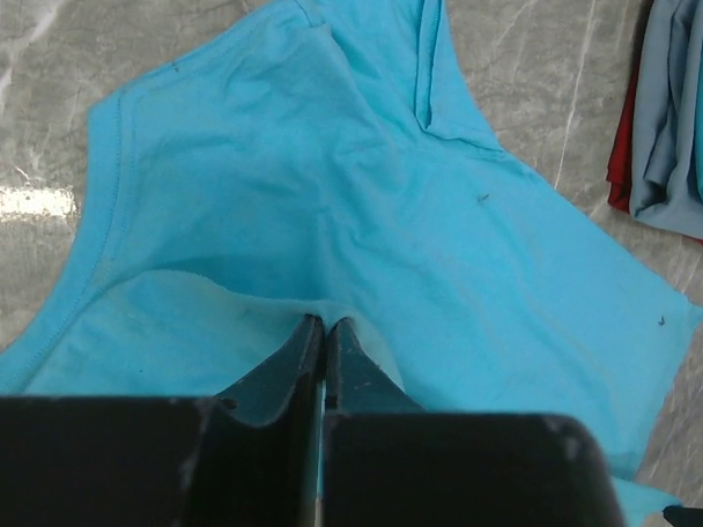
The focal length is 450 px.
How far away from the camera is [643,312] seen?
0.496 metres

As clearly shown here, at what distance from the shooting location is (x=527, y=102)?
377 mm

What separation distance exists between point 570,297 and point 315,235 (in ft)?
0.904

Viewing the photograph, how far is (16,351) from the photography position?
22.9 cm

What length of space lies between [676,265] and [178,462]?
2.036 ft

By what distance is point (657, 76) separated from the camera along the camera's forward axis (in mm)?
416

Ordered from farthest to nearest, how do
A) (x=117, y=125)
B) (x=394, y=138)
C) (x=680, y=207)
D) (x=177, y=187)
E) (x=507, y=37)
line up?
(x=680, y=207) > (x=507, y=37) > (x=394, y=138) > (x=177, y=187) > (x=117, y=125)

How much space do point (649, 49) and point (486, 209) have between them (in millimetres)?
231

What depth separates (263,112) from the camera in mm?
274

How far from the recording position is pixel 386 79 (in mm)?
307

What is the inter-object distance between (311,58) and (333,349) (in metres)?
0.225

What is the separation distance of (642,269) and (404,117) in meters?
0.341

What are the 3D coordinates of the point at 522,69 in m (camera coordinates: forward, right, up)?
(0.370, 0.139, 0.158)

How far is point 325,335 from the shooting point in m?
0.125

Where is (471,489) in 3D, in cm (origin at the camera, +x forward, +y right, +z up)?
(3.0, 0.8, -1.5)

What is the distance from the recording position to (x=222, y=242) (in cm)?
27.1

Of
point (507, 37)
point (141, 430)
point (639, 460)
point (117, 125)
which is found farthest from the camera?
point (639, 460)

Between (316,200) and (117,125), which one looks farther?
(316,200)

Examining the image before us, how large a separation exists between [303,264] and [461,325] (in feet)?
0.489

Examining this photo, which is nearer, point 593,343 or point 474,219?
point 474,219

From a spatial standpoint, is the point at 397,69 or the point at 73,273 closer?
the point at 73,273

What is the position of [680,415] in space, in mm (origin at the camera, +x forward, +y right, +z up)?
(564, 414, -191)

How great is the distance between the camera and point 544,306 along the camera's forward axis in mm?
415
